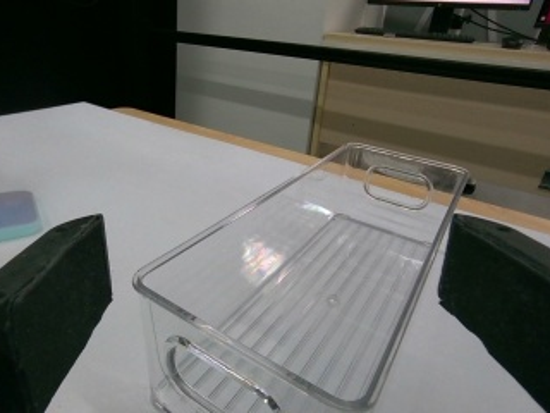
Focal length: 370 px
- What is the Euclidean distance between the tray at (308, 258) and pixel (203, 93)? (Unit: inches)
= 63.8
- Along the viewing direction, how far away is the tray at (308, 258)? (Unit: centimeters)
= 29.5
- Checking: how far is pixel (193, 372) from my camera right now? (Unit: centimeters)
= 15.6
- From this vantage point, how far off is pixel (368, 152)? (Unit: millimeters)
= 331
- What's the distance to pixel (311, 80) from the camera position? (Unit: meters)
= 1.493
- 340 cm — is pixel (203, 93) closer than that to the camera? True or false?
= true
